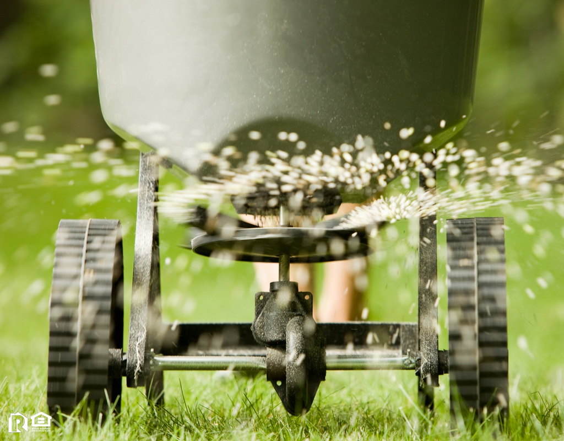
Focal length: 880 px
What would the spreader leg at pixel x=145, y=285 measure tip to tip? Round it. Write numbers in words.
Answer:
Twenty-seven centimetres
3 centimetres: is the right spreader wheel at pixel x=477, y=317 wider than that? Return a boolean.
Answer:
True
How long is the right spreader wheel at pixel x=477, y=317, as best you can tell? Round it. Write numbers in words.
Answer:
Twenty-one centimetres
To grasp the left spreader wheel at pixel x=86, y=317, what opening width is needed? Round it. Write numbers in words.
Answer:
Eight centimetres
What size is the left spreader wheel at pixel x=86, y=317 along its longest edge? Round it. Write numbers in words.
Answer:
Twenty-one centimetres
